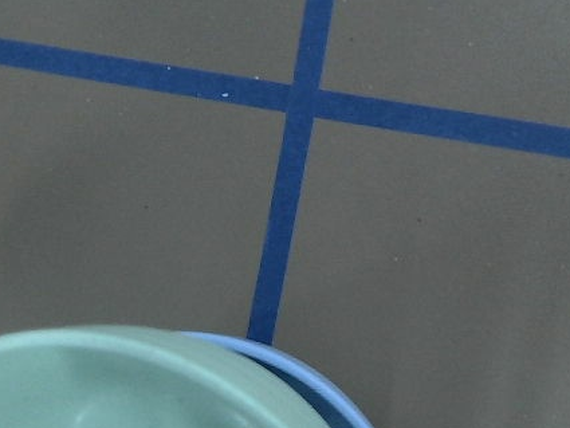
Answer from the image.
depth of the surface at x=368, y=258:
8.6in
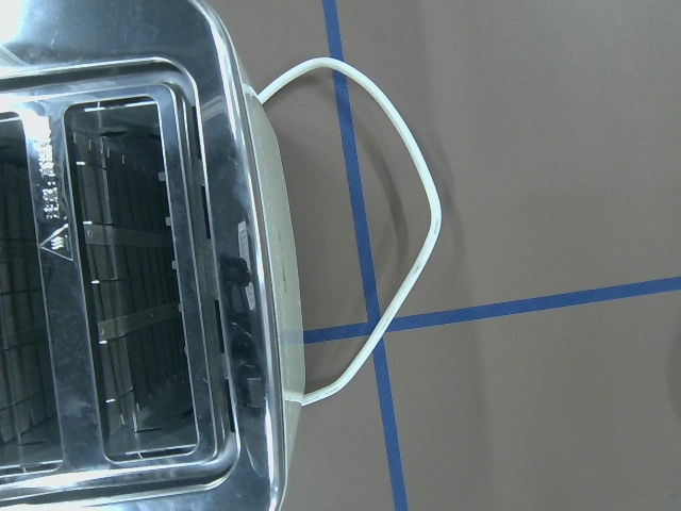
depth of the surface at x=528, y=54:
14.8in
